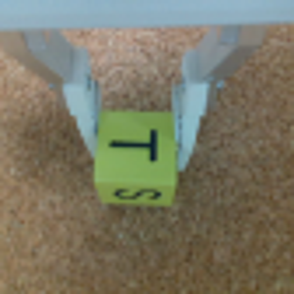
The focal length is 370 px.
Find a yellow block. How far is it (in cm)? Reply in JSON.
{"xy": [134, 162], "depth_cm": 14.6}
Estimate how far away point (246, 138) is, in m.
0.193
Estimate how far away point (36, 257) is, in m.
0.172
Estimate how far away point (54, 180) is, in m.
0.187
